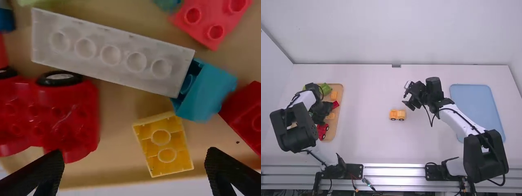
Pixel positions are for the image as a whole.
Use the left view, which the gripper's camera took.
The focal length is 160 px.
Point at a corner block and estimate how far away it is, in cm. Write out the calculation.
Pixel: (207, 92)
Opposite edges: (188, 119), (217, 67)
Size in pixels = √((217 − 188)² + (119 − 67)²) = 60 px
Physical size ≈ 3.2 cm
Distance = focal length × physical size / size in pixels = 160 × 3.2 / 60 = 8.5 cm
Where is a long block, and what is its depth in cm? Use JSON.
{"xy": [110, 57], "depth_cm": 10.1}
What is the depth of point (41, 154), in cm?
15.3
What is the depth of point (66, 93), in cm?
9.8
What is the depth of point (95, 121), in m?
0.11
